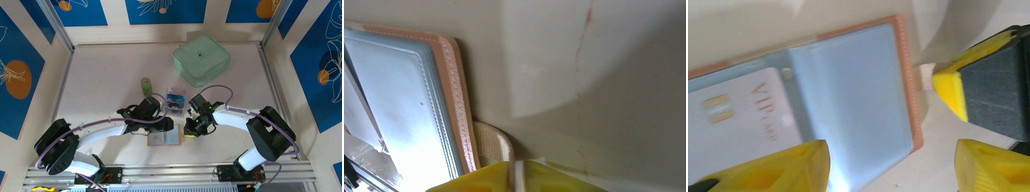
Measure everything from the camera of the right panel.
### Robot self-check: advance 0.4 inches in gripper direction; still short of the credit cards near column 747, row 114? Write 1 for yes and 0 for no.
1

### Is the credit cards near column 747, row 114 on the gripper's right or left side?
left

